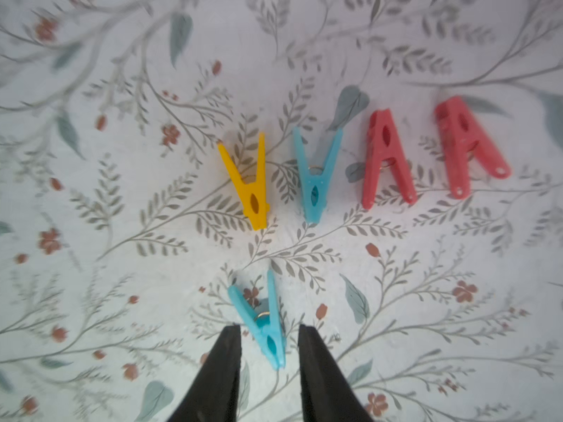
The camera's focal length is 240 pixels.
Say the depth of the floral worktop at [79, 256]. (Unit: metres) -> The camera is 0.155 metres from the floral worktop at [79, 256].
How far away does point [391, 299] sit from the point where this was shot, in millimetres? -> It's 160 millimetres away.
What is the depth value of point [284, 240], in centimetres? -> The camera is 15.7 centimetres from point [284, 240].
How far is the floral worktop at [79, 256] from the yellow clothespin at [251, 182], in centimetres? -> I get 12.8 centimetres.
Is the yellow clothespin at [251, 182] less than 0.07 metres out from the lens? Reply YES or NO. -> NO
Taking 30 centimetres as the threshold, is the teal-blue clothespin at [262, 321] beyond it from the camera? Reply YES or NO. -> NO
